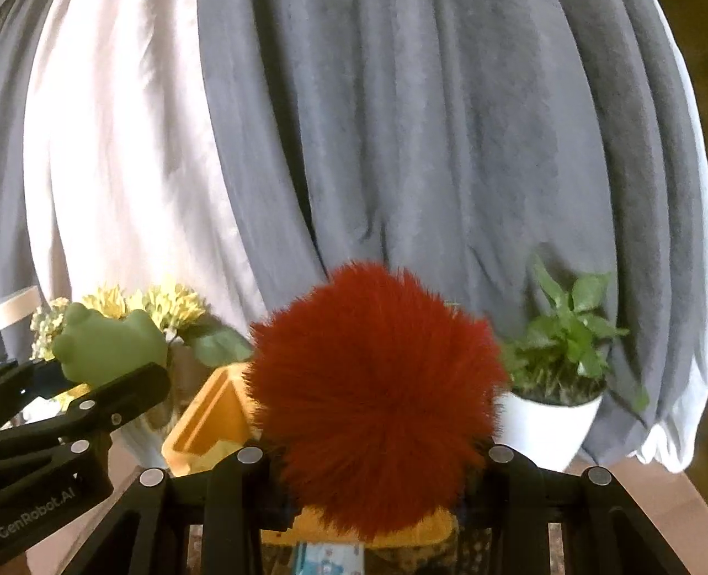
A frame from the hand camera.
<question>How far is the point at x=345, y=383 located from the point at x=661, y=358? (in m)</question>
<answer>around 0.408 m</answer>
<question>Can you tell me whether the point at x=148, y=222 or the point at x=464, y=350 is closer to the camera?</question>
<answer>the point at x=464, y=350</answer>
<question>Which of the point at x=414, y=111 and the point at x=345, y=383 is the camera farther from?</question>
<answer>the point at x=414, y=111</answer>
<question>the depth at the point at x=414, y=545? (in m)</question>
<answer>around 0.285 m</answer>
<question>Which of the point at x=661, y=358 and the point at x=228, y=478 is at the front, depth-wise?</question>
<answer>the point at x=228, y=478</answer>
